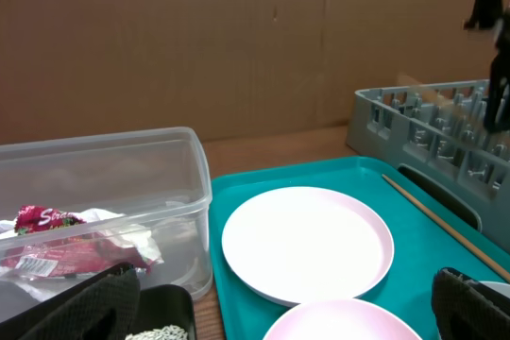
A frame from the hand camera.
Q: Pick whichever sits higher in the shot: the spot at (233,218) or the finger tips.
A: the spot at (233,218)
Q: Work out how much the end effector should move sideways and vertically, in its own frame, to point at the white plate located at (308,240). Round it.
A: 0.03 metres to the right, 0.16 metres down
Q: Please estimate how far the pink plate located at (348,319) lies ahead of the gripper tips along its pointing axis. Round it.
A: 0.09 metres
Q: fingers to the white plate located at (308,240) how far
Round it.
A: 0.27 metres
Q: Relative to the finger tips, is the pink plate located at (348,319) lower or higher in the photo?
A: lower
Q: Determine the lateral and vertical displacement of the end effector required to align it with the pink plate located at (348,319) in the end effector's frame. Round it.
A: 0.05 metres to the right, 0.13 metres down
